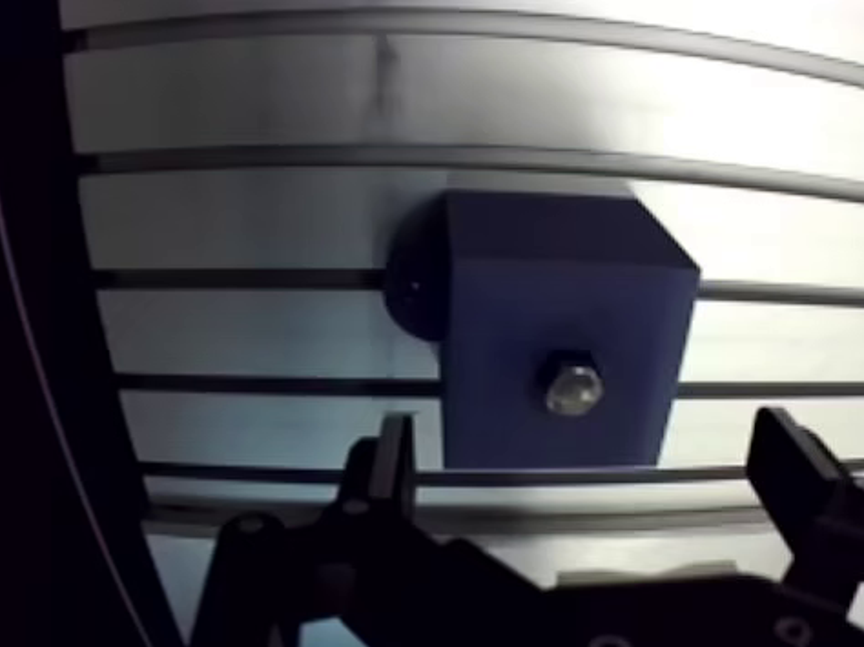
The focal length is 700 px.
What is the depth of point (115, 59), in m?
0.222
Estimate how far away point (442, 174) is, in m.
0.253
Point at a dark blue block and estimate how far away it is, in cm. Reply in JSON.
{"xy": [575, 277], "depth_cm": 20.1}
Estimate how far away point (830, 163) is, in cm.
25.4
